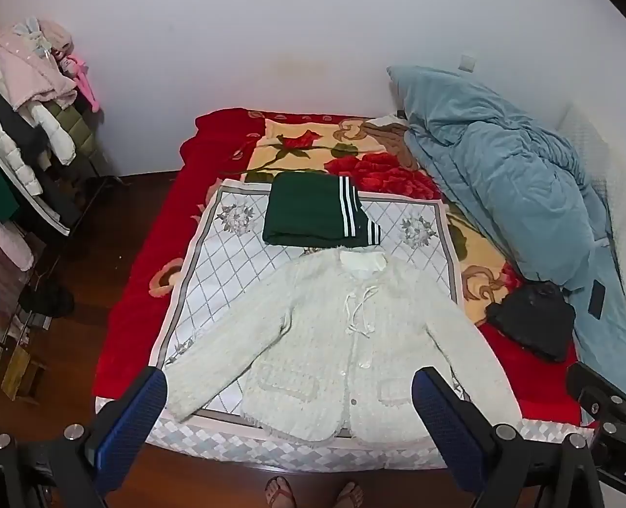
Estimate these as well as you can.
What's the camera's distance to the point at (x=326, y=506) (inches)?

31.2 inches.

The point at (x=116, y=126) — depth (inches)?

55.8 inches.

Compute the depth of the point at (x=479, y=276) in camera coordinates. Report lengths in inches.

33.5 inches.

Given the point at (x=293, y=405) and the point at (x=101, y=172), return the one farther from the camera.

The point at (x=101, y=172).

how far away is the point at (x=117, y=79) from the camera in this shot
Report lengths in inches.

45.8 inches.

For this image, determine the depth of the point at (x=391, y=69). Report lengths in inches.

42.4 inches.

